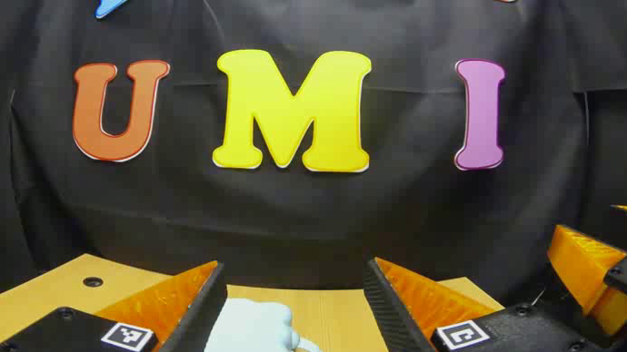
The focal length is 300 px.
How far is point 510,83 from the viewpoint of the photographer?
61.7 cm

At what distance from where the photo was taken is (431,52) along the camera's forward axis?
60.5cm

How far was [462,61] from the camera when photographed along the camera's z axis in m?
0.598

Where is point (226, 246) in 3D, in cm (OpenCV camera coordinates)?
(-20.0, 19.3, 64.0)

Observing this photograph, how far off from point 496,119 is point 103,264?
1.125 metres

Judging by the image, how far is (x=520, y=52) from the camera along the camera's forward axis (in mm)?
604

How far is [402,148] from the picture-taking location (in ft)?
2.055

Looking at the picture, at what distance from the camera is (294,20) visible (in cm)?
57.0

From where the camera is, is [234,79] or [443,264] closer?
[234,79]

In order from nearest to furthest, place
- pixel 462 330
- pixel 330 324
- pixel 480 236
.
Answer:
pixel 462 330 → pixel 330 324 → pixel 480 236

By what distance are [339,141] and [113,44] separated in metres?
0.660

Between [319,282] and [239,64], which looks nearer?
[239,64]

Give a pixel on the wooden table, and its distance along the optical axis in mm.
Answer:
(350, 337), 486 mm

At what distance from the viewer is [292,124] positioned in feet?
1.958

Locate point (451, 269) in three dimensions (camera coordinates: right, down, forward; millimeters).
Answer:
(377, 305, 696)

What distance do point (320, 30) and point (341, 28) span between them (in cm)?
5.0

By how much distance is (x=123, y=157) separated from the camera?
1.947 feet

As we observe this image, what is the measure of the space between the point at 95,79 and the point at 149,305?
30.19 inches
